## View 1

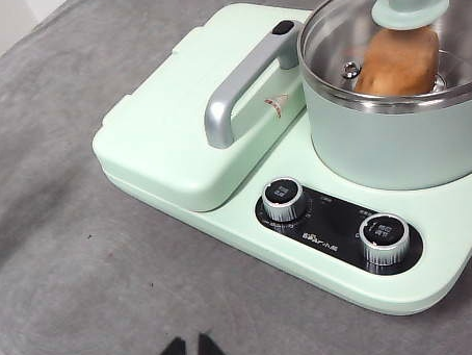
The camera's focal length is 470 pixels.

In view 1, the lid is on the left.
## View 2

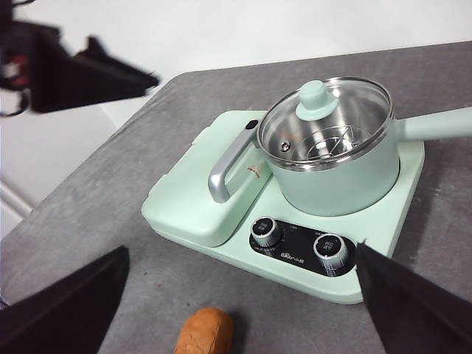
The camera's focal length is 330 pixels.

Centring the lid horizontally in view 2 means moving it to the left.
